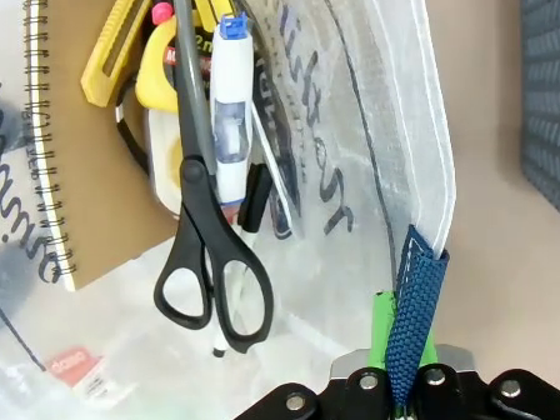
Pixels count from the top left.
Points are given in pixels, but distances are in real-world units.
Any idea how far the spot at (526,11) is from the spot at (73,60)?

10.4 inches

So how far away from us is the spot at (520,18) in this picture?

10.3 inches

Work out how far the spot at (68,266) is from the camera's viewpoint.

7.8 inches

